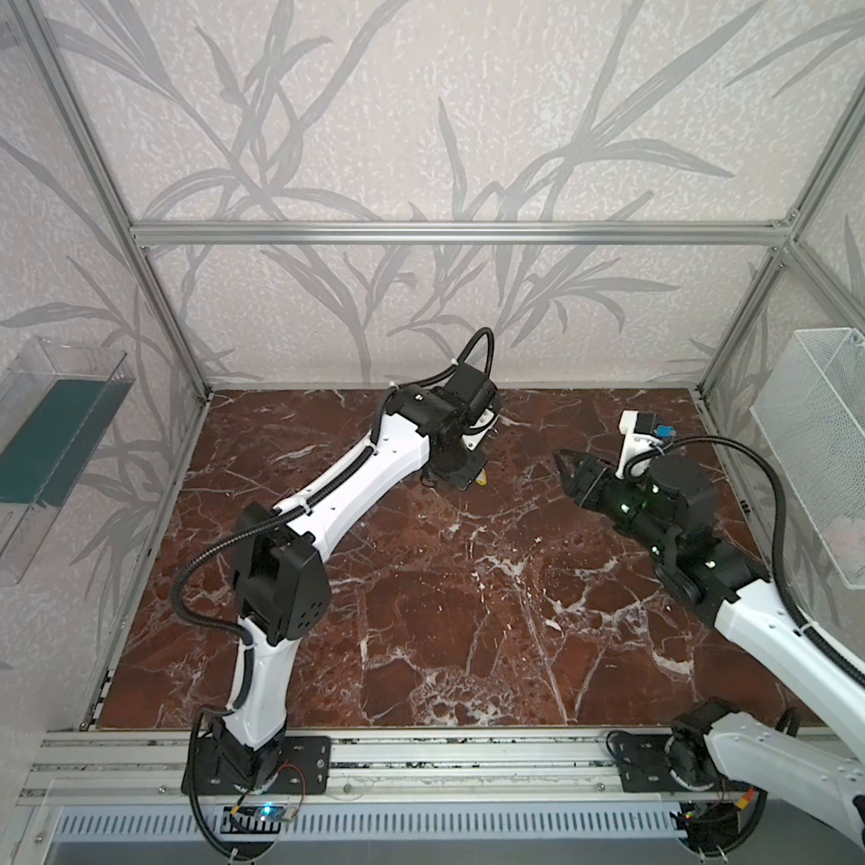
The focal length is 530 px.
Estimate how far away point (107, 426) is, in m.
0.741
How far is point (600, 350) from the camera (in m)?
1.212
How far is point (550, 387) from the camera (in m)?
1.259
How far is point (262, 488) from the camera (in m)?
1.064
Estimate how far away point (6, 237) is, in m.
0.713
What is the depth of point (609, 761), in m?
0.766
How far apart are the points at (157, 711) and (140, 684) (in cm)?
5.5
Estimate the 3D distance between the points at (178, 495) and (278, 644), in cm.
62.0
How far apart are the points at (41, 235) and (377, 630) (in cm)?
79.0
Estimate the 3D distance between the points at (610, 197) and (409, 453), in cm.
66.2
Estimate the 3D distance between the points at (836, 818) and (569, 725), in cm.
35.9
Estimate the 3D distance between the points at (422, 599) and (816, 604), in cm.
70.4
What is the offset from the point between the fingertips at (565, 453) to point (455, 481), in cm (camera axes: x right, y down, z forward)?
-15.9, 4.1, 0.2
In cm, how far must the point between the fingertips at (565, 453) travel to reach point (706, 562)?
25.1
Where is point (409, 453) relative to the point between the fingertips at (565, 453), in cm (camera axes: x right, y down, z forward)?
-22.0, -0.7, -18.3
